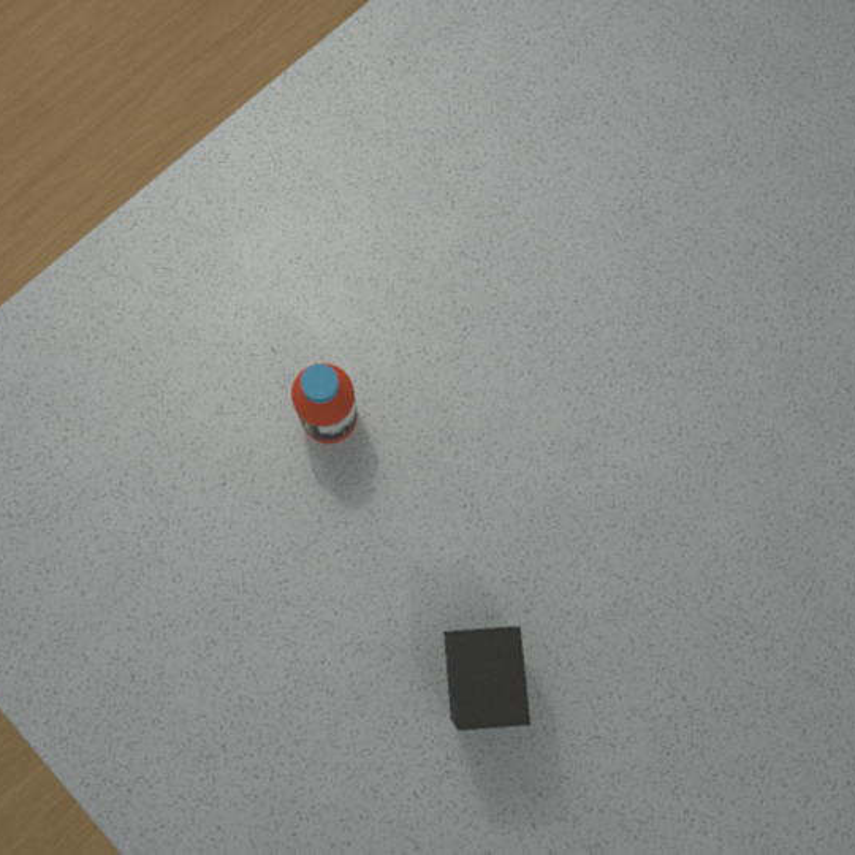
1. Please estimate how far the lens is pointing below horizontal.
76°.
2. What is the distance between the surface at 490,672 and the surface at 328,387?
259 millimetres.
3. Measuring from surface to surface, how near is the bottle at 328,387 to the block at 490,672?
196 millimetres.
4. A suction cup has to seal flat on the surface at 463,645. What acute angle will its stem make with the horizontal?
90°.
